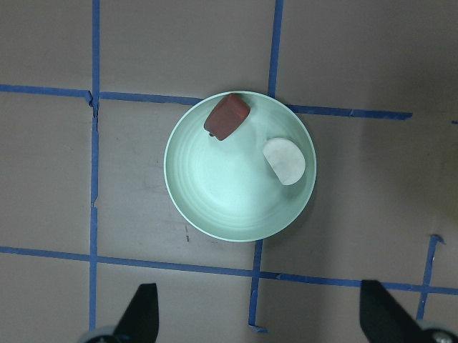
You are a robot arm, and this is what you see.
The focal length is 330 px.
sideways move to the plate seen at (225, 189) ... Left 2.3 centimeters.
the plate camera depth ... 46.0 centimeters.
wrist image vertical delta from the gripper's centerline to the plate ... Up 0.1 centimeters.
